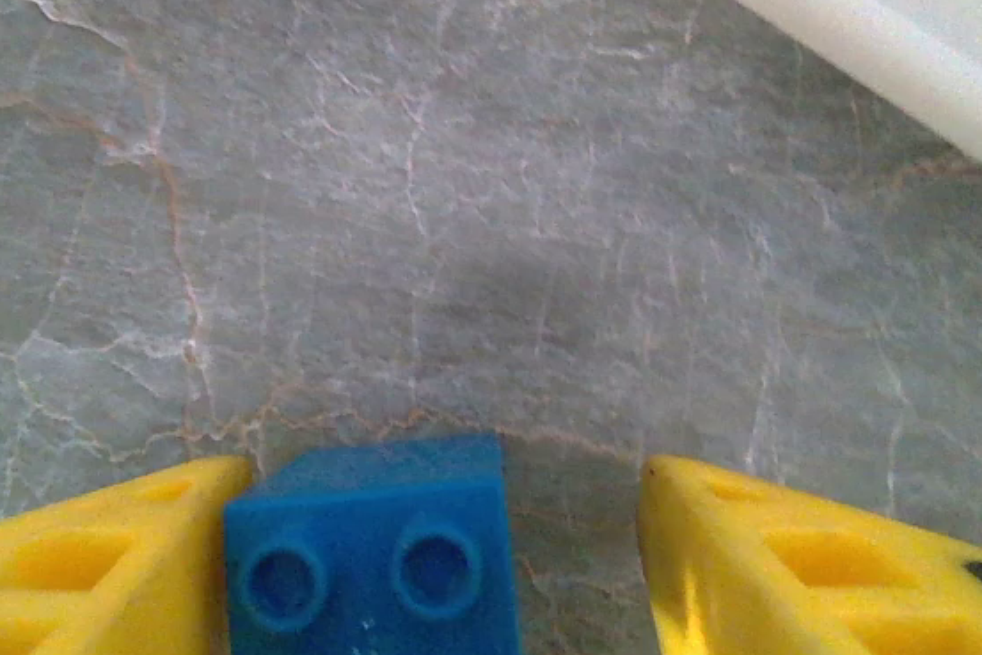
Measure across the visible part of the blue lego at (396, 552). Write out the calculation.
Actual size ≈ 3.1 cm
Edges: (227, 562), (511, 546)
Apparent size = √((511 − 227)² + (562 − 546)²) = 284 px
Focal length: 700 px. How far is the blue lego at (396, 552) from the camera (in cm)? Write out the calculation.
Distance from the camera = focal length × actual size / apparent size = 700 × 3.1 / 284 = 7.6 cm
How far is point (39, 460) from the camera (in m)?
0.117
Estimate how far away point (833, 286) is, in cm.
11.3
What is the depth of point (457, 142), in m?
0.121
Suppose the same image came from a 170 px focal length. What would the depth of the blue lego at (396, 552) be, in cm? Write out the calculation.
Distance from the camera = focal length × actual size / apparent size = 170 × 3.1 / 284 = 1.9 cm
